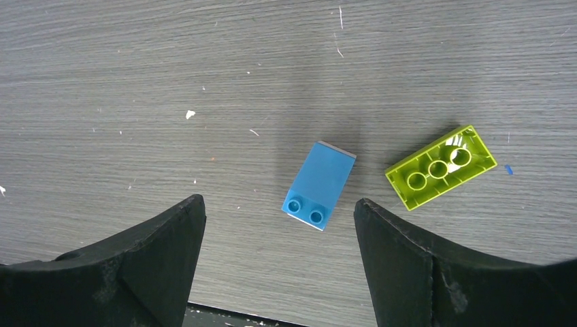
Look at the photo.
Distance from camera: which is greater, the spot at pixel (185, 204) or the spot at pixel (453, 213)? Tell me briefly.
Answer:
The spot at pixel (453, 213).
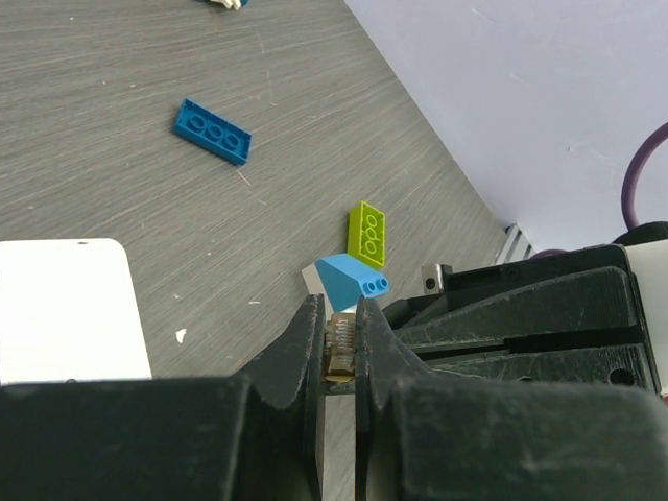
Distance from camera: which is greater, the spot at pixel (601, 343) or the spot at pixel (503, 282)? Tell me briefly.
Answer:
The spot at pixel (503, 282).
